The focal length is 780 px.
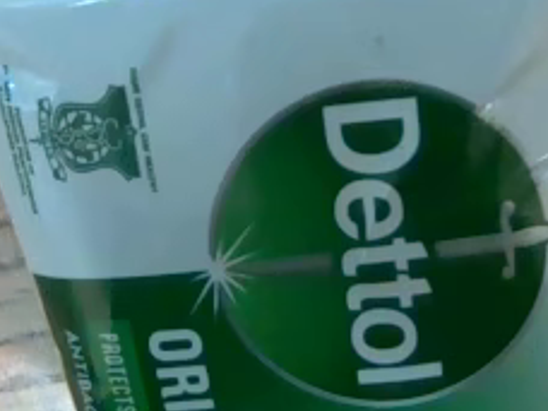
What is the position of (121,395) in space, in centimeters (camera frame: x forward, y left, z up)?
(7.2, 1.3, -1.7)

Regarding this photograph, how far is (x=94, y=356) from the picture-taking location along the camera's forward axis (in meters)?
0.071

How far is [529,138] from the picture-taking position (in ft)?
0.195

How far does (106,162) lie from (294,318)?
0.78 inches

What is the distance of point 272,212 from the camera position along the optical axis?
6.4 cm

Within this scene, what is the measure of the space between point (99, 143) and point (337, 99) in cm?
1.9

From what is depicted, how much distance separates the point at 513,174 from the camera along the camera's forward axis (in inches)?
2.37

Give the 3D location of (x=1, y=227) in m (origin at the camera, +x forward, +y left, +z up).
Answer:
(0.100, 0.033, -0.003)

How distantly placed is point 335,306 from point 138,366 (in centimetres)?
1.8

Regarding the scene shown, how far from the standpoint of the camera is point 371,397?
2.65 inches

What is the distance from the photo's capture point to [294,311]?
66 mm

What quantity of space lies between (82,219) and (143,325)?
0.010 metres

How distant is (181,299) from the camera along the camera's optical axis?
67 mm

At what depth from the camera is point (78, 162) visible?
0.065 metres

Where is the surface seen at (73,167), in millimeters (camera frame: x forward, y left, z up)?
(65, 16, 3)

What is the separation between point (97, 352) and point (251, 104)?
27mm

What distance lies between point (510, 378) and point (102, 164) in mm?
39

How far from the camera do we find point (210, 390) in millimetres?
70
